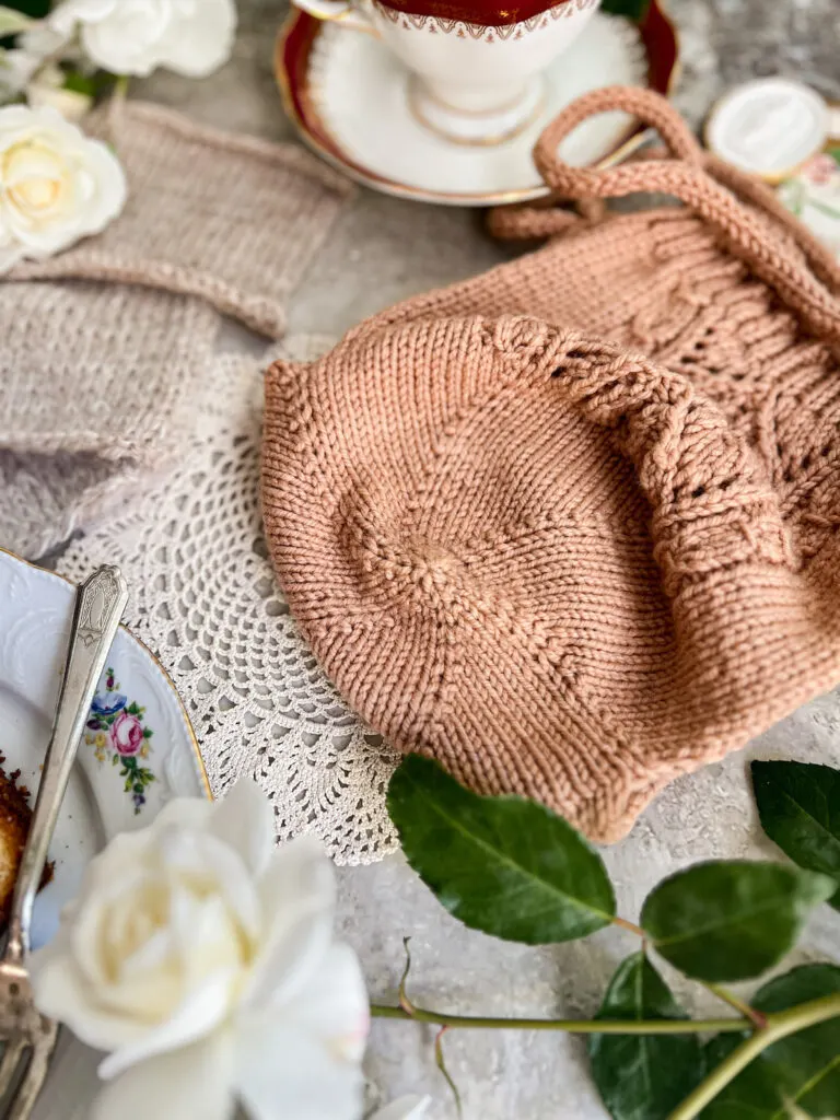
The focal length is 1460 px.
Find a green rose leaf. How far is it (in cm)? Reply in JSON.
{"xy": [498, 858], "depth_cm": 36.4}
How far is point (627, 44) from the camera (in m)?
0.53
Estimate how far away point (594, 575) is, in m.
0.41
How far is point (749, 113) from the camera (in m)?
0.52
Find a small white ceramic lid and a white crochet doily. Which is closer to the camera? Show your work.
Small white ceramic lid: at (768, 127), depth ≈ 51.7 cm
White crochet doily: at (242, 630), depth ≈ 43.8 cm
Comparison: 43.8 < 51.7
Closer: white crochet doily
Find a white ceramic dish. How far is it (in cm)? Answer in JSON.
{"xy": [423, 160], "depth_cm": 50.7}
